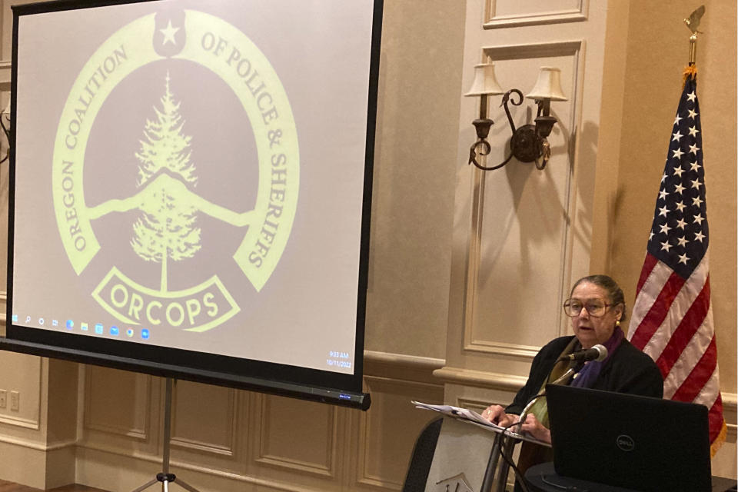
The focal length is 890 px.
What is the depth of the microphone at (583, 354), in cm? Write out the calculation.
Edge pixels: (559, 357), (607, 353)
Physical span across the line of sight ≈ 13.2 cm
Span in the image = sqrt((607 - 559)^2 + (357 - 353)^2) = 48 px
Depth = focal length * physical span / span in the image = 890 * 13.2 / 48 = 244.8 cm
